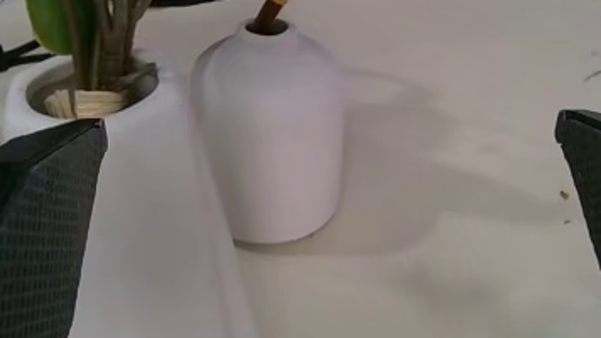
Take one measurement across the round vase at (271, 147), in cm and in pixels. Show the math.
Actual span: about 9.4 cm
Opposite edges: (264, 36), (278, 242)
Span in pixels = sqrt((278 - 264)^2 + (242 - 36)^2) = 206 px
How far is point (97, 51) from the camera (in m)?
0.15
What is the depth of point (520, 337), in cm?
26.7
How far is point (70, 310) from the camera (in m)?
0.09
